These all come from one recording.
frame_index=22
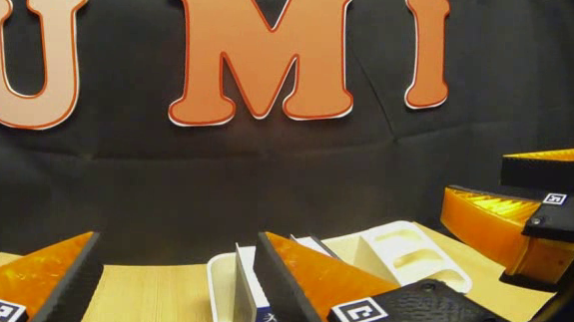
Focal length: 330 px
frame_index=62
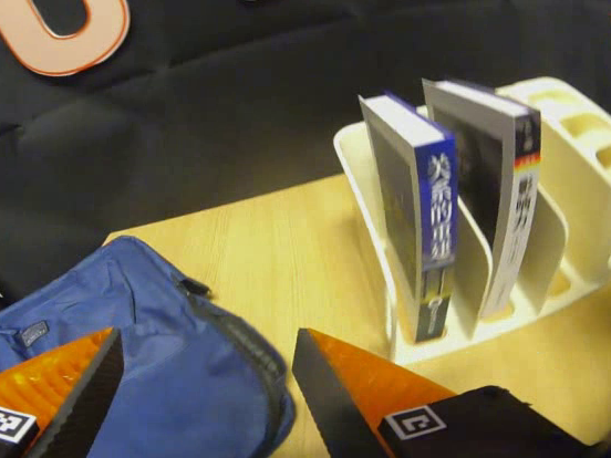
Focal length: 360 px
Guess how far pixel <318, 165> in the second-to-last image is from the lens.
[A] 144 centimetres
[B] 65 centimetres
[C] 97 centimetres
[B]
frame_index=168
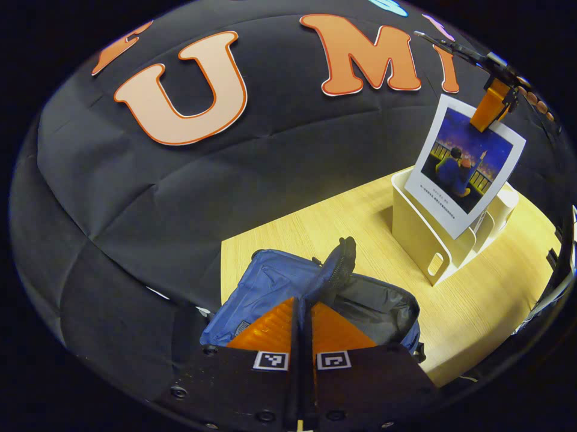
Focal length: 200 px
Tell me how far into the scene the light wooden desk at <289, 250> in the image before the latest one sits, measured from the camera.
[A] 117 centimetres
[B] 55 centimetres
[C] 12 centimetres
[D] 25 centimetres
[B]
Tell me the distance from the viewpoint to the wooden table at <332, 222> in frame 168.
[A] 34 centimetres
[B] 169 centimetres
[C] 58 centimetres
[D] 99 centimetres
[C]
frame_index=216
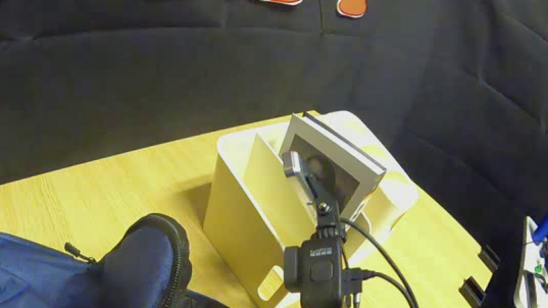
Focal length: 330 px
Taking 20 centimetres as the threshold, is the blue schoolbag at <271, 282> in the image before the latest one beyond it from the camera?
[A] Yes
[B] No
[A]
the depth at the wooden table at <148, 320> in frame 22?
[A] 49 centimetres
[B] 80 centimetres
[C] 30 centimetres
[A]
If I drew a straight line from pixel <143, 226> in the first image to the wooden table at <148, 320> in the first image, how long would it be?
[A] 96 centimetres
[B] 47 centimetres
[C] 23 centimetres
[C]
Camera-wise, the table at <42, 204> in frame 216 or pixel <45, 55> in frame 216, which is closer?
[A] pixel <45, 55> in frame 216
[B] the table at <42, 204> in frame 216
[A]
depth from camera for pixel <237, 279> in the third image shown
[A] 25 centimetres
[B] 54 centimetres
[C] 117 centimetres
[B]
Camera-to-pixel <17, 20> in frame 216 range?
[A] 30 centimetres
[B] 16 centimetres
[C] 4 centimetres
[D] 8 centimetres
[A]
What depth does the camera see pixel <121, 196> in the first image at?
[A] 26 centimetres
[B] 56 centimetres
[B]
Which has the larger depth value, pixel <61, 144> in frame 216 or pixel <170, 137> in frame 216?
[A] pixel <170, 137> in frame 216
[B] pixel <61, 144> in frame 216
[A]
